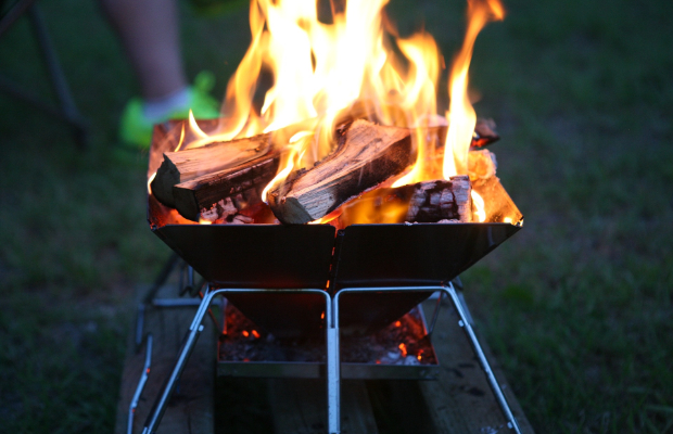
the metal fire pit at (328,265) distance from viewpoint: 71.2 centimeters
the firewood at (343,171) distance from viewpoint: 71.2 centimeters
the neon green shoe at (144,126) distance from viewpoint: 144.9 centimeters
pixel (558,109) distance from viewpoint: 168.9 centimeters
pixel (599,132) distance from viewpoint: 157.7 centimeters
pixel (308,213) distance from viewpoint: 67.5 centimeters
